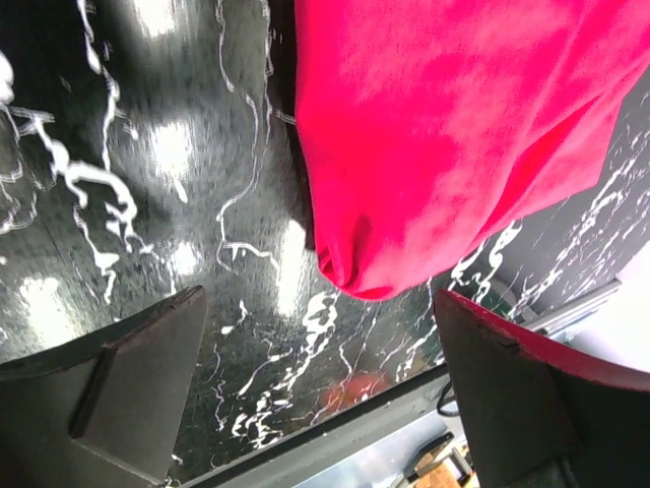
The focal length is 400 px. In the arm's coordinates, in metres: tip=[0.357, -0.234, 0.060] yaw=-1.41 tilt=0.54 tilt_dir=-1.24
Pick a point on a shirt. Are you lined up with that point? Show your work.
Shirt: pixel (427, 153)
Spot straight below the gripper: (268, 224)
Offset right in the image ≈ 0.057 m
Offset up in the image ≈ 0.036 m
Image right, in the arm's axes = (cos(yaw), sin(yaw)) = (cos(-1.41), sin(-1.41)) = (0.160, -0.987)
Image up, in the arm's axes = (-sin(yaw), cos(yaw)) = (0.987, 0.160)
Move = offset right × image right + offset up × image up = 0.057 × (0.160, -0.987) + 0.036 × (0.987, 0.160) = (0.045, -0.050) m
Target = tip + move = (0.357, -0.234) + (0.045, -0.050) = (0.402, -0.284) m
Length of the move = √(0.045² + (-0.050)²) = 0.067 m
Lined up (within 0.02 m)? 0.067 ≥ 0.02, so no
